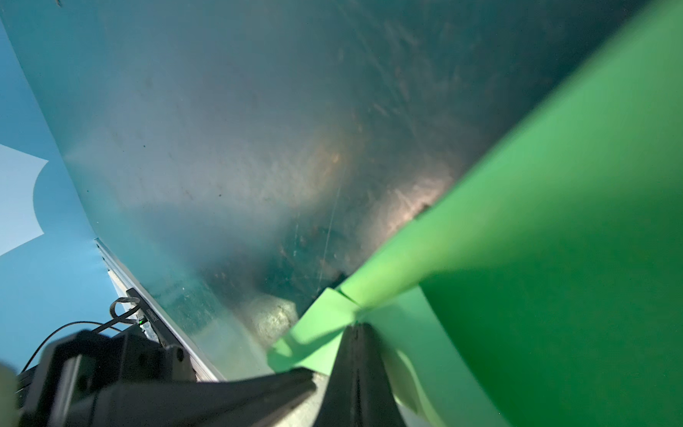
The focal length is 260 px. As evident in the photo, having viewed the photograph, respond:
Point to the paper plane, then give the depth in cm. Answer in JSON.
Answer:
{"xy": [579, 259], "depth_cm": 5.0}

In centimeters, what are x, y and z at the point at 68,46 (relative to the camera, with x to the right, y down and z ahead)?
(-22.1, -12.7, 20.8)

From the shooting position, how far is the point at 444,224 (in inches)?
2.52

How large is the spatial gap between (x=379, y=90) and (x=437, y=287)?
0.05m

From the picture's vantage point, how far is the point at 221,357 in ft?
0.80

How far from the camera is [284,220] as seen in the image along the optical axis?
4.22 inches

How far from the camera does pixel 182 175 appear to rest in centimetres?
15.4

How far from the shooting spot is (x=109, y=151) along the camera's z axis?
239 mm

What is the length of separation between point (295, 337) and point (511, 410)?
0.10 meters

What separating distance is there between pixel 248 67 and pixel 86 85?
0.23 metres

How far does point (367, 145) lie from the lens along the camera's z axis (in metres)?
0.07

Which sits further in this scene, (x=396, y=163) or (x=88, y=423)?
(x=88, y=423)

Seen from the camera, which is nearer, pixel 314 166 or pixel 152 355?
pixel 314 166

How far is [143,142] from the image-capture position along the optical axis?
0.18m

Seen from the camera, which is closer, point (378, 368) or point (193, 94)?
point (378, 368)

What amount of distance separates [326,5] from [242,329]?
184mm

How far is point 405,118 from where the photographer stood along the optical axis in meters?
0.06

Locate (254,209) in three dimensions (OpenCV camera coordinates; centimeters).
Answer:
(-3.9, -0.2, 11.9)
